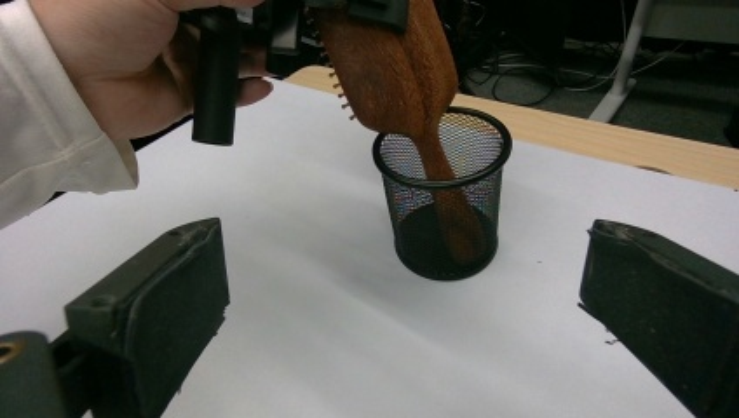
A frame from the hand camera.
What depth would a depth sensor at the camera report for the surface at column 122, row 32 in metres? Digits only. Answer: 0.176
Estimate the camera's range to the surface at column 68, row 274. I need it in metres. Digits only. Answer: 0.359
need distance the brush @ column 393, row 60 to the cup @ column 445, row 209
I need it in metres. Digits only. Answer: 0.098
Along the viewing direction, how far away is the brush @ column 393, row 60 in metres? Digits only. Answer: 0.235
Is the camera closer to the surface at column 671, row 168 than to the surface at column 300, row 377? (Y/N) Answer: N
